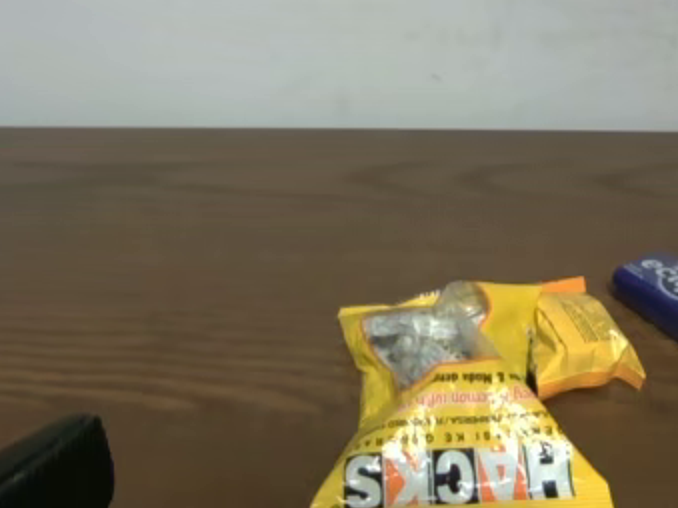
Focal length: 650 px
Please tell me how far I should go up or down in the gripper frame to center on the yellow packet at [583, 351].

Shift 12.4 cm down.

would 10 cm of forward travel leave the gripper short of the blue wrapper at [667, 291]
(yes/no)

Yes

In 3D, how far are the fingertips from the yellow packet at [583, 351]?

Estimated at 24.1 cm.

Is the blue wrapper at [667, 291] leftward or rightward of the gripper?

Right, no doubt.

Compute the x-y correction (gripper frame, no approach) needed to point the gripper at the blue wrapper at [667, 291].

It's 14.6 cm right and 12.1 cm down.

